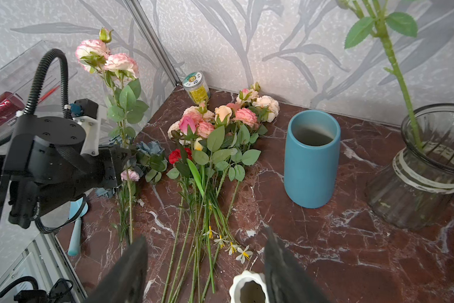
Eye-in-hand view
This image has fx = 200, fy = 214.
Moving from the blue vase to the jar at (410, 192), does the horizontal pixel coordinate increase? Answer: yes
If I tell someone standing where the camera is to look right of the jar to find the blue vase, is that correct advice? Answer: no
Cropping in from just one edge, from which edge, bottom or top, would the jar survive longer than the blue vase? Answer: top
